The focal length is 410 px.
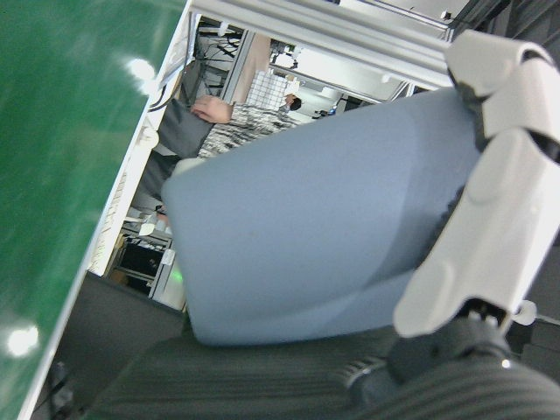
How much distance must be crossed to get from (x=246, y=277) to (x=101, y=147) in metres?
0.182

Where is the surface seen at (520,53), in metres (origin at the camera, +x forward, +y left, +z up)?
(0.080, -0.047, 0.032)

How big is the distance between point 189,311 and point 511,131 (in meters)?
0.086

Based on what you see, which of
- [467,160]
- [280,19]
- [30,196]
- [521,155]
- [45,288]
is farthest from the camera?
[280,19]

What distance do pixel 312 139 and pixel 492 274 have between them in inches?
2.33

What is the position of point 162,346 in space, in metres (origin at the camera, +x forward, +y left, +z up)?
(0.104, 0.031, -0.035)

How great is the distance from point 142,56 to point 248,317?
21.6cm

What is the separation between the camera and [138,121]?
284 mm

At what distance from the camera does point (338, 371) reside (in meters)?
0.088

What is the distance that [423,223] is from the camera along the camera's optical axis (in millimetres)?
98

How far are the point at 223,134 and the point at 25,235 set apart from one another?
1162 mm

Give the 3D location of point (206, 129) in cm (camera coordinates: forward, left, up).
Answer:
(132.9, 24.3, 27.5)

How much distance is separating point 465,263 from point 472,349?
0.59 inches

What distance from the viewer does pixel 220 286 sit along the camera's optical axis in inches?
4.17

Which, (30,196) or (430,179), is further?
(30,196)

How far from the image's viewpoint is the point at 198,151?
1328 mm

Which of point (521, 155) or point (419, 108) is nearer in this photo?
point (521, 155)

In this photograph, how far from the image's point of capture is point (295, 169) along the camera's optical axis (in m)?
0.108

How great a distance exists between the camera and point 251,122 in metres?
1.340

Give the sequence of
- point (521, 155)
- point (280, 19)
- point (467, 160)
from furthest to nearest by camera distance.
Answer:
point (280, 19) > point (467, 160) > point (521, 155)

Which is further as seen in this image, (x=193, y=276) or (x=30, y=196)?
(x=30, y=196)

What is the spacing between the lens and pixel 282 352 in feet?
0.316

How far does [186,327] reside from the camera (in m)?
0.131
